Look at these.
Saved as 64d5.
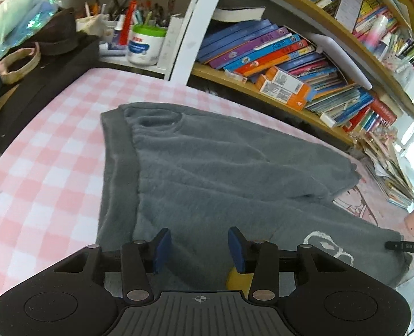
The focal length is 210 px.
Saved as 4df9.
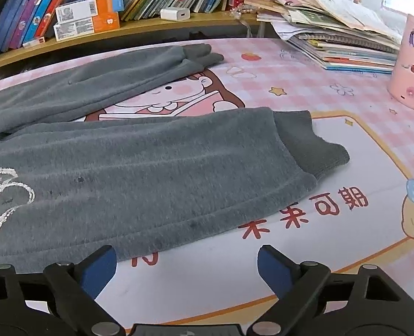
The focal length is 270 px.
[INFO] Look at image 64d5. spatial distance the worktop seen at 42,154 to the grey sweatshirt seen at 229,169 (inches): 8.9
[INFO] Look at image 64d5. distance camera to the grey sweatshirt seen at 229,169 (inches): 10.1
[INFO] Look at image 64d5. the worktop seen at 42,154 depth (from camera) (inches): 7.7
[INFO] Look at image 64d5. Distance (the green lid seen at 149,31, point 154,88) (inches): 6.7
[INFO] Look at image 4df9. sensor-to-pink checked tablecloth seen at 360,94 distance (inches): 15.4
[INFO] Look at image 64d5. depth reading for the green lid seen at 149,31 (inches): 16.6
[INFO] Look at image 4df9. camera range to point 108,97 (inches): 13.5
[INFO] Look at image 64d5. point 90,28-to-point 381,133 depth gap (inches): 9.1
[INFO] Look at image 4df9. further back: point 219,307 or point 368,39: point 368,39
